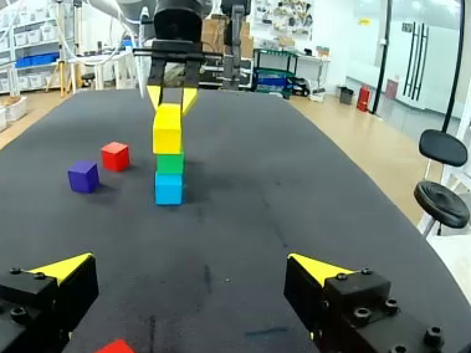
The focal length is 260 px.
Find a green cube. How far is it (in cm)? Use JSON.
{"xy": [169, 163], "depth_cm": 30.0}
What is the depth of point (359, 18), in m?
3.891
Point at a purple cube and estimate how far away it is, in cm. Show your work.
Pixel: (83, 174)
Edges: (83, 160), (83, 192)
Span in pixels = 192 - 160 = 32 px
Real span ≈ 4.0 cm
Depth = focal length · real span / span in pixels = 260 · 4.0 / 32 = 32.5 cm
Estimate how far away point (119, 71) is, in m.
2.528
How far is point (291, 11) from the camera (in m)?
4.062
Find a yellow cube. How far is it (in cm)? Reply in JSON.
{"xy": [169, 113], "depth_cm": 32.1}
